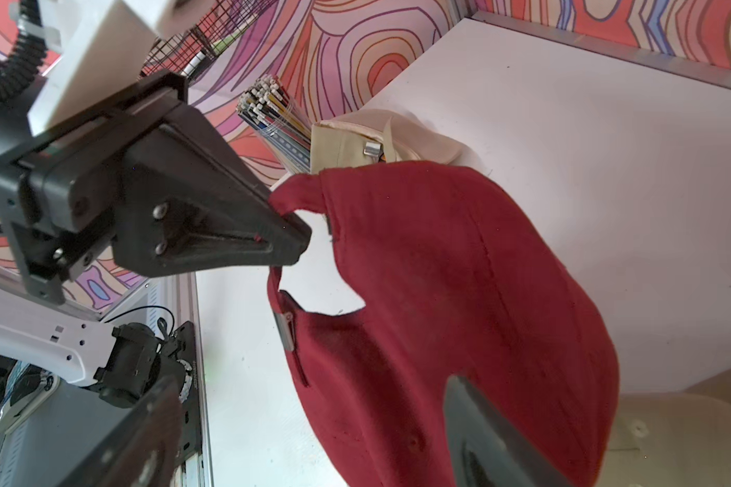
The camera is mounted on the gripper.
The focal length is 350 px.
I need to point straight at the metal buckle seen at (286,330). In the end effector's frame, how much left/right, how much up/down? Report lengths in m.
It's 0.015 m to the left and 0.034 m down.
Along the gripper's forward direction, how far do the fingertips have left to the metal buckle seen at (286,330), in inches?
Something like 2.1 in.
